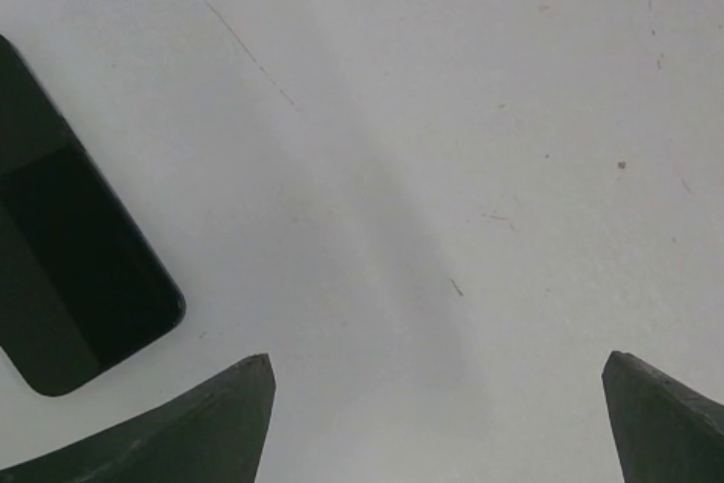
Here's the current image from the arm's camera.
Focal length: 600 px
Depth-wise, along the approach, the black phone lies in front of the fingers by 8.7 centimeters.
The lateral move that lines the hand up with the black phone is 16.3 centimeters left.
